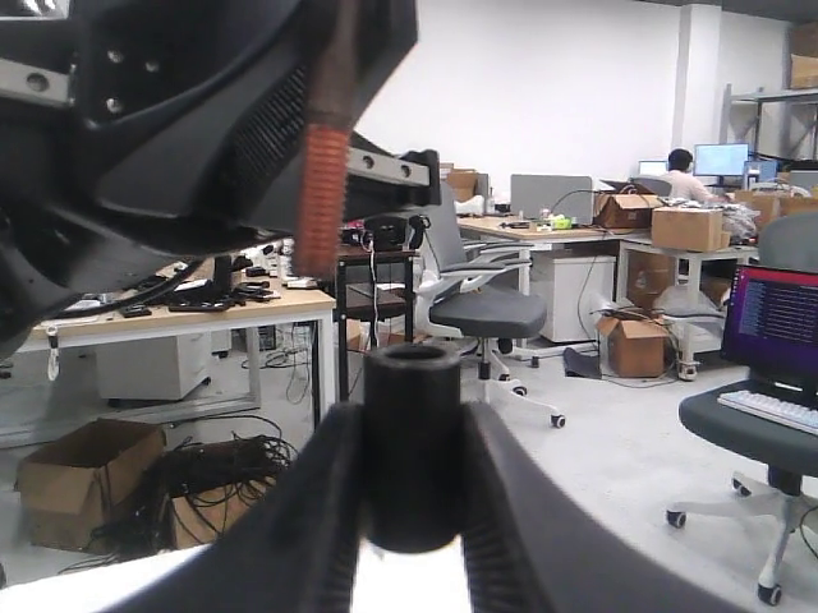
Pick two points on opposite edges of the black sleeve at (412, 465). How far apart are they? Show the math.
True span ≈ 3.4 cm
Opposite edges: (412, 344), (412, 553)
Span in the image = 553 - 344 = 209 px
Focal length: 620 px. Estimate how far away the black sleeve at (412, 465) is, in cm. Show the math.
Depth = focal length × true span / span in the image = 620 × 3.4 / 209 = 10.1 cm
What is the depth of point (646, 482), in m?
2.14
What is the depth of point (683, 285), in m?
3.28
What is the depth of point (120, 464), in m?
1.81
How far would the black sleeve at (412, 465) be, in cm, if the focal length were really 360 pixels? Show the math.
Depth = focal length × true span / span in the image = 360 × 3.4 / 209 = 5.9 cm
